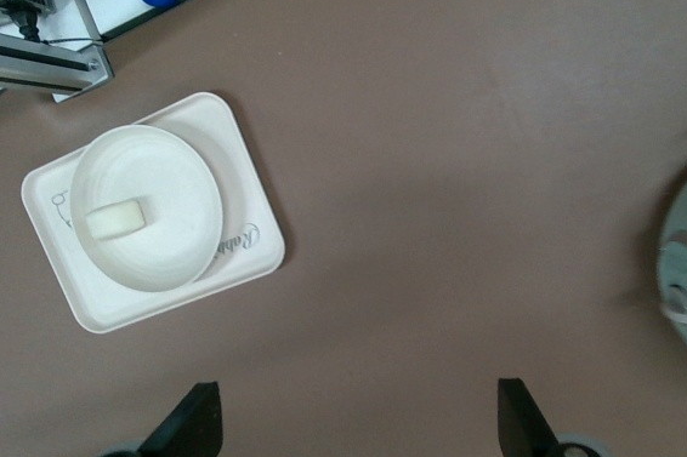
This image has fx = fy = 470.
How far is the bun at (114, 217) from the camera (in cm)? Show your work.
Actual span ≈ 4.0 cm
Edge pixels: (111, 204), (120, 235)
Span in the image = √((120 − 111)² + (235 − 204)²) = 32 px
Depth = focal length × actual span / span in the image = 470 × 4.0 / 32 = 58.8 cm
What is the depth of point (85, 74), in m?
0.535
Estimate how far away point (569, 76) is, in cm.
46.8
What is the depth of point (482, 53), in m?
0.479
